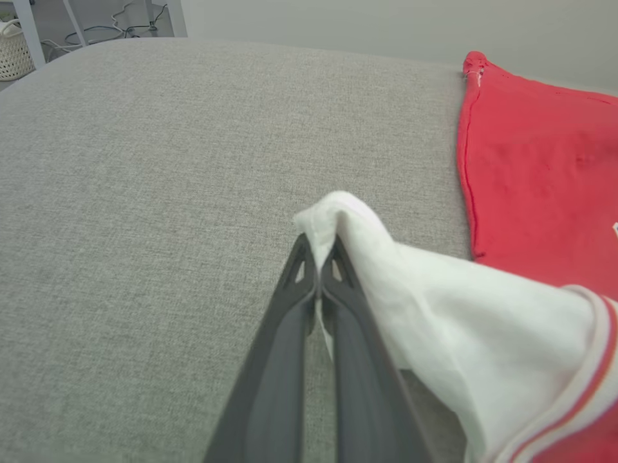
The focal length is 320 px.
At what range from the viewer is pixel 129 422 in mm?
119

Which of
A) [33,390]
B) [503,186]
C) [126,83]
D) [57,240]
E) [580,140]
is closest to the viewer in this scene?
[33,390]

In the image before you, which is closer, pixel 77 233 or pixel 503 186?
pixel 77 233

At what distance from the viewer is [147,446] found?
11.6 cm

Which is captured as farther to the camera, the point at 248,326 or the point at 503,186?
the point at 503,186

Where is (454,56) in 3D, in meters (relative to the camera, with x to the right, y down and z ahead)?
(0.262, -0.314, 0.548)

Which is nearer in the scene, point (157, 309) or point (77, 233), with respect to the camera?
point (157, 309)

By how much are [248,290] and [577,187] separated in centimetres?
21.9

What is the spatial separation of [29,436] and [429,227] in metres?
0.201

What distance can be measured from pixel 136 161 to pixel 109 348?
0.121 meters

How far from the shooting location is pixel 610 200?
19.6cm

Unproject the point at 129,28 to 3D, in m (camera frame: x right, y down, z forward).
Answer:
(-0.813, -0.923, 1.358)

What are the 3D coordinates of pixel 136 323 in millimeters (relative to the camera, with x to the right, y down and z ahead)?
(-77, 41, 140)

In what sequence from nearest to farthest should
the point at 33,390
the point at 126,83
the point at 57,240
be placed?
the point at 33,390 < the point at 57,240 < the point at 126,83

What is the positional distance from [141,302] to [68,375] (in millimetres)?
39

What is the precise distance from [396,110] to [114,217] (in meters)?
0.216

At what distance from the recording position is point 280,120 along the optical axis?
0.234m

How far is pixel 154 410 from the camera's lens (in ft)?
0.400

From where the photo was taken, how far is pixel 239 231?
6.67 inches

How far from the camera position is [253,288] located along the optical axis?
0.496ft

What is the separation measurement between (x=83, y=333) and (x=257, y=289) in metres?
0.078

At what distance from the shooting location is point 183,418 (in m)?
0.121

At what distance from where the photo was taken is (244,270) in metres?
0.156
